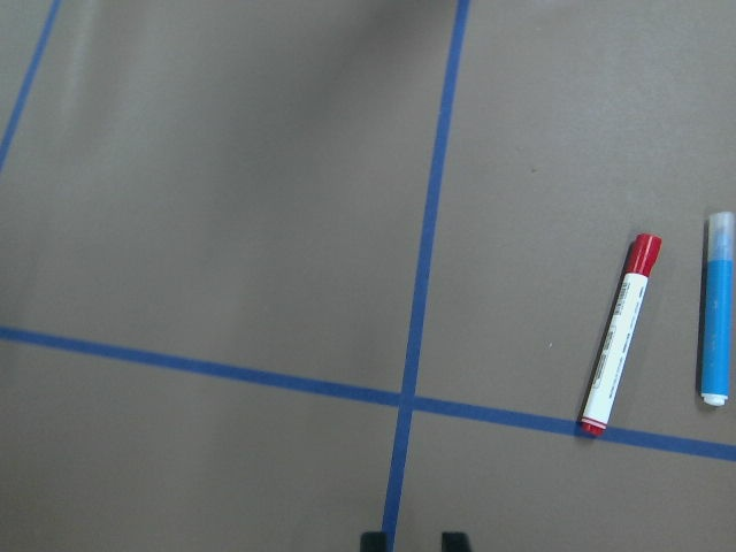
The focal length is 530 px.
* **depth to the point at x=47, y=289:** 448 mm
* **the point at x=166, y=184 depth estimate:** 455 mm
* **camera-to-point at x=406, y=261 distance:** 409 mm
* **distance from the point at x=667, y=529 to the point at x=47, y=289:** 500 mm
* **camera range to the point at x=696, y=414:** 355 mm
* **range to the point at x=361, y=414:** 386 mm
